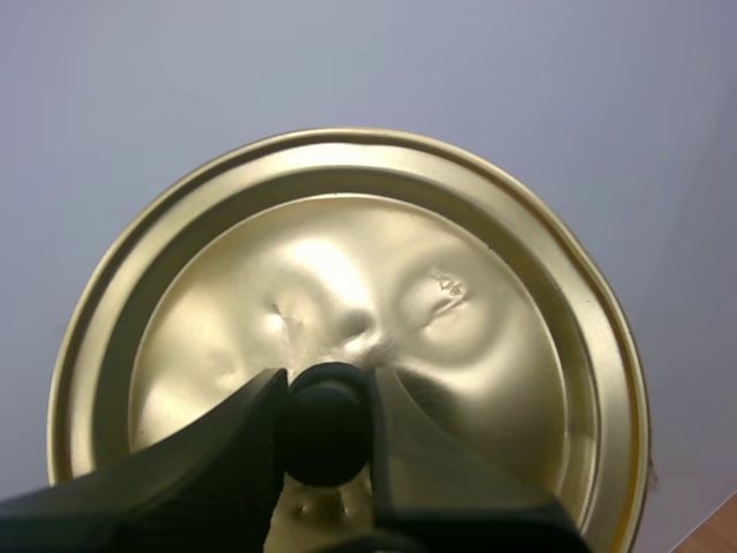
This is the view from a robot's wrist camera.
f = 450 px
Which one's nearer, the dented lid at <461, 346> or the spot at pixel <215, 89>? The dented lid at <461, 346>
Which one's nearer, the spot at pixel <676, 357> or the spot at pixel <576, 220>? The spot at pixel <576, 220>
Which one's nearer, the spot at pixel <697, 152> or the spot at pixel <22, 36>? The spot at pixel <22, 36>
